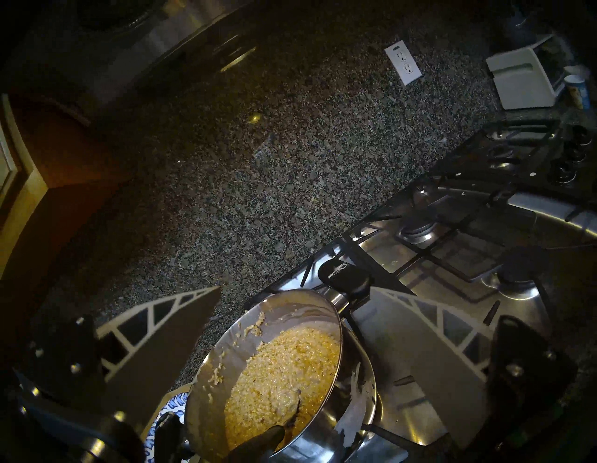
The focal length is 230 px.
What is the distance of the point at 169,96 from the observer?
488 mm

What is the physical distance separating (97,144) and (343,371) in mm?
647

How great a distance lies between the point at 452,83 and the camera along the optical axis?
1.891 feet

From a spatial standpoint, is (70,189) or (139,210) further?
(139,210)

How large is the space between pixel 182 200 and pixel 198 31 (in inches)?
15.42

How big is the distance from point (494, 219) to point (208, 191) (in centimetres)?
59.5

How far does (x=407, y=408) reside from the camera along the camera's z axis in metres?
0.219

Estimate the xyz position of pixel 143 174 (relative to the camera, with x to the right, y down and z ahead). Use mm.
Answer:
(-375, -136, 527)

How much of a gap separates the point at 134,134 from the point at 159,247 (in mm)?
290

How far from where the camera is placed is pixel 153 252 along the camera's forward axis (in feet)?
1.909

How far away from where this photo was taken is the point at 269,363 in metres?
0.281

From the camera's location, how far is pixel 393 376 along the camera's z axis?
257mm

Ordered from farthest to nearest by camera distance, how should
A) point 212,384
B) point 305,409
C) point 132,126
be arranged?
1. point 132,126
2. point 212,384
3. point 305,409

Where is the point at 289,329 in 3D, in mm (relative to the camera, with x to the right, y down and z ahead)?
(-7, 145, 324)

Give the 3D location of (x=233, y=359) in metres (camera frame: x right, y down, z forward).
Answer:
(-0.085, 0.181, 0.301)

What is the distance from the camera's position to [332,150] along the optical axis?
58.4cm

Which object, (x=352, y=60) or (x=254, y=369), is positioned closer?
(x=254, y=369)

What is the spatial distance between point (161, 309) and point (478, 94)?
93.7 cm

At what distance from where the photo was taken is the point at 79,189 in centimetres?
35.2

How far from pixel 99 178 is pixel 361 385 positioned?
0.550 metres

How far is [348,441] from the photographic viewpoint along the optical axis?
0.159m

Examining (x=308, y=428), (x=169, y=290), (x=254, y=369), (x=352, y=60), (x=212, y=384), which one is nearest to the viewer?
(x=308, y=428)
